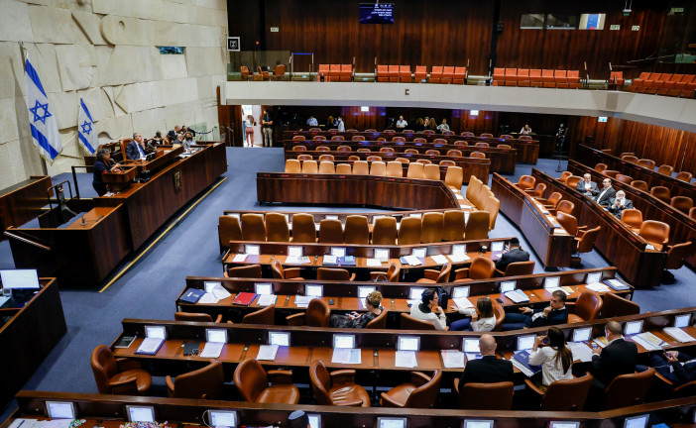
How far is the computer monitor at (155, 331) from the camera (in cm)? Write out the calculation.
Edge pixels: (145, 331), (166, 332)
True size ≈ 23.2 cm
Apparent size = √((166 - 145)² + (332 - 331)²) = 21 px
Focal length ≈ 440 px
Depth = focal length × true size / apparent size = 440 × 23.2 / 21 = 486.1 cm
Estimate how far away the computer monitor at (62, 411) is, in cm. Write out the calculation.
Edge pixels: (46, 410), (75, 410)
True size ≈ 24.2 cm
Apparent size = 75 - 46 = 29 px
Depth = focal length × true size / apparent size = 440 × 24.2 / 29 = 367.2 cm
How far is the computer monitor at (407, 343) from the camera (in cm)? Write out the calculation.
Edge pixels: (397, 342), (420, 344)
True size ≈ 23.9 cm
Apparent size = √((420 - 397)² + (344 - 342)²) = 23 px
Depth = focal length × true size / apparent size = 440 × 23.9 / 23 = 457.2 cm
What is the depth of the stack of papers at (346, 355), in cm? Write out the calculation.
Edge pixels: (332, 355), (361, 356)
True size ≈ 30.1 cm
Apparent size = √((361 - 332)² + (356 - 355)²) = 29 px
Depth = focal length × true size / apparent size = 440 × 30.1 / 29 = 456.7 cm
